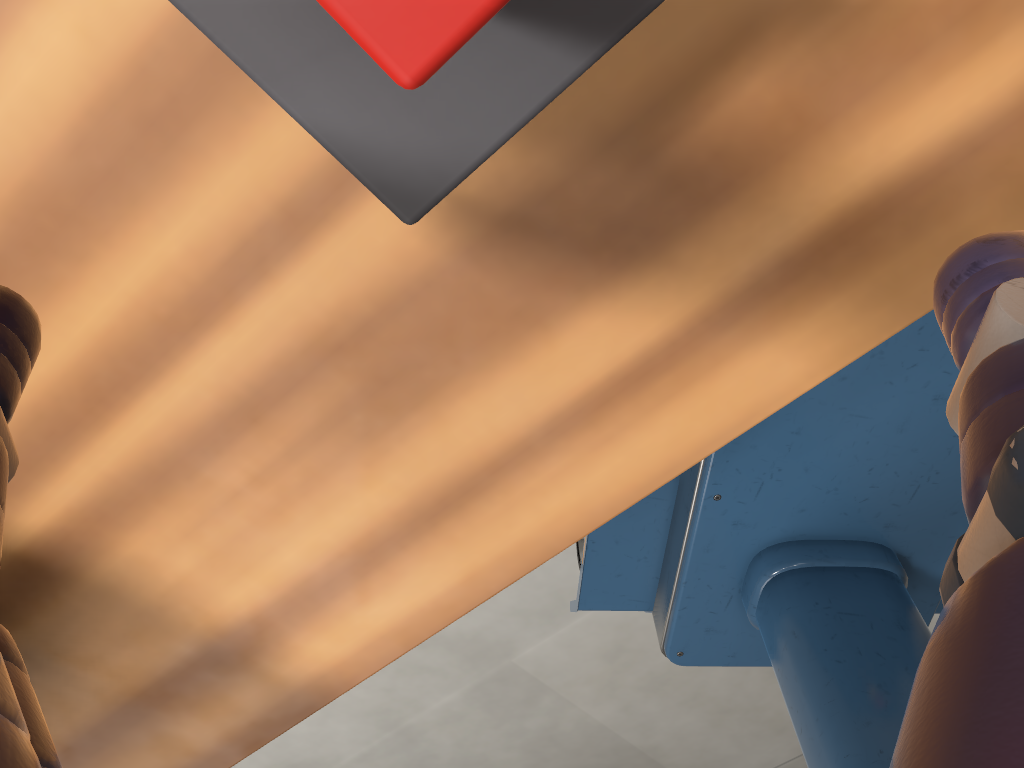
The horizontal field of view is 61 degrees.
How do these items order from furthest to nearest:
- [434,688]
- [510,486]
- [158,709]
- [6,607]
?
[434,688]
[158,709]
[6,607]
[510,486]

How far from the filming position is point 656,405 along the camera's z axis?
27.5cm

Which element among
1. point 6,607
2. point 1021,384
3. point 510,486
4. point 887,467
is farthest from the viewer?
point 887,467

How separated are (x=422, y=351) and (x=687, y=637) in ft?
2.897

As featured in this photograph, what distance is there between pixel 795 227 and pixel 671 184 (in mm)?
38

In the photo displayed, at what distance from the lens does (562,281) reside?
0.818 ft

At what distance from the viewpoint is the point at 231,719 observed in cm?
35.7

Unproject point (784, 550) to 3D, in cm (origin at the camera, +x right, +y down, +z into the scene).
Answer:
(29.9, 18.3, 96.1)

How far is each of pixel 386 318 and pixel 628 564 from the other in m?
0.874

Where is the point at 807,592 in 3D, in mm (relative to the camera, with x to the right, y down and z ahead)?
(310, 218, 917)

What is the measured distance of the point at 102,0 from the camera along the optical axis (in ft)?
0.667

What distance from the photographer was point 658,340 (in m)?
0.262

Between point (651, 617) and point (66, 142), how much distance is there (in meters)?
1.339

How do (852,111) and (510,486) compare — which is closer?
(852,111)

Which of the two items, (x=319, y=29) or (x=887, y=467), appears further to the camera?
(x=887, y=467)

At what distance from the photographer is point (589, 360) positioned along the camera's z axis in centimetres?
26.5

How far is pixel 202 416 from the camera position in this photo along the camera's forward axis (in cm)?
27.1

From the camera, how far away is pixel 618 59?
21.5 centimetres

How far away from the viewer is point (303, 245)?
0.240 metres

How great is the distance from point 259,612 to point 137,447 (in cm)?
8.2

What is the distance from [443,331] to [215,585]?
0.135 metres

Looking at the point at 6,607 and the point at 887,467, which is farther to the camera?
the point at 887,467

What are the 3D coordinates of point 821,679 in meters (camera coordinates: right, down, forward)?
(0.295, 0.282, 0.834)
